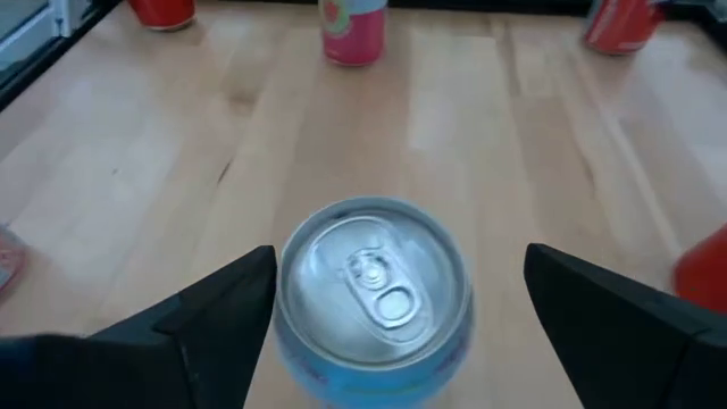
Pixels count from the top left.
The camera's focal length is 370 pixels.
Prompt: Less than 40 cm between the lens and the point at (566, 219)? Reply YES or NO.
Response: YES

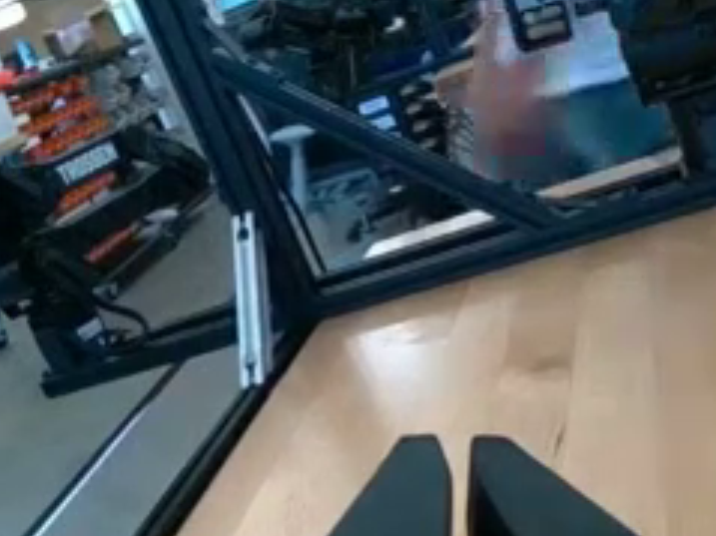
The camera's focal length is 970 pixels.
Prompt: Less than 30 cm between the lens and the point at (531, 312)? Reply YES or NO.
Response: NO

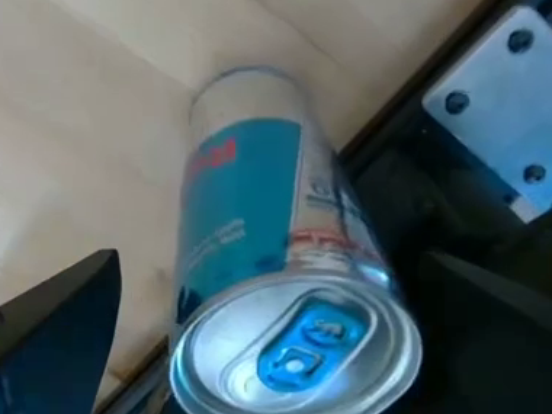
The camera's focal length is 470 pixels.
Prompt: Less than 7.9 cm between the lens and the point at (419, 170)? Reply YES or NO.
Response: NO

